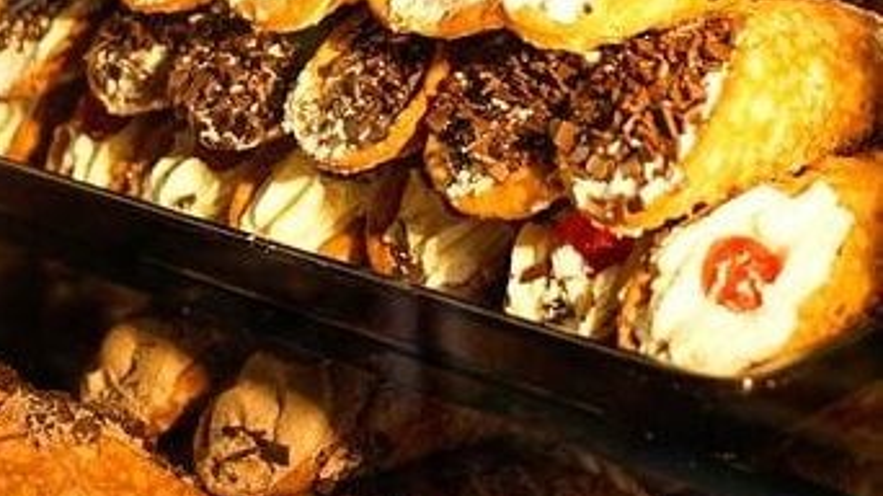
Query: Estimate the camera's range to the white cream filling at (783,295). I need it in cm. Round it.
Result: 103 cm.
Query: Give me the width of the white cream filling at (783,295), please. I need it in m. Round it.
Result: 0.04 m.
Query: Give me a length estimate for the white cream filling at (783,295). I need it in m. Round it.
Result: 0.07 m.
